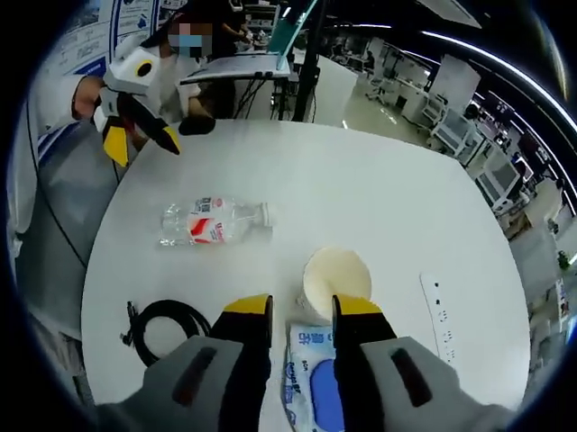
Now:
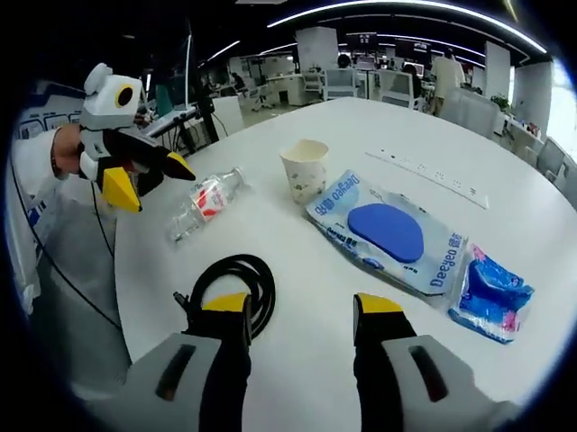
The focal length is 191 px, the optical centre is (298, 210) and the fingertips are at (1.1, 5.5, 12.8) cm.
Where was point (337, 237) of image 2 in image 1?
[290, 376]
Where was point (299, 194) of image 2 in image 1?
[301, 305]
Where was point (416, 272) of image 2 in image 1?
out of view
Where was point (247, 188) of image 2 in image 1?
[267, 233]
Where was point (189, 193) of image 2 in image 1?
[191, 209]
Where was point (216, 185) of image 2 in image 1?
[222, 224]
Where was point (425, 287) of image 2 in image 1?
out of view
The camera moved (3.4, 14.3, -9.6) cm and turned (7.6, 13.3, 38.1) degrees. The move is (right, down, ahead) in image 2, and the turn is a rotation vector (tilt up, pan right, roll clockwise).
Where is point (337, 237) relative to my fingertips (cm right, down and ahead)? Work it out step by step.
In image 1: (290, 376)
Lens distortion: too large to triangulate
Depth by eye ≈ 22.9 cm
Right of the camera = (x - centre x) * depth / focal length = (337 - 298) * 22.9 / 191 = 4.7 cm
Down from the camera = (y - centre y) * depth / focal length = (237 - 210) * 22.9 / 191 = 3.2 cm
From the fingertips = (right, down, depth) - fingertips = (4.7, 3.2, 22.9) - (1.1, 5.5, 12.8) = (3.6, -2.3, 10.1) cm
Is that point where the fingertips would close? no
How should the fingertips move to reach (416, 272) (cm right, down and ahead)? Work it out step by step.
In image 1: out of view, so can't triangulate
Depth by eye ≈ 17.3 cm
Right of the camera ≈ 13.1 cm
Down from the camera ≈ 6.9 cm
From the fingertips = (right, down, depth) - fingertips = (13.1, 6.9, 17.3) - (1.1, 5.5, 12.8) = (12.0, 1.4, 4.5) cm
Is that point where the fingertips would close? no
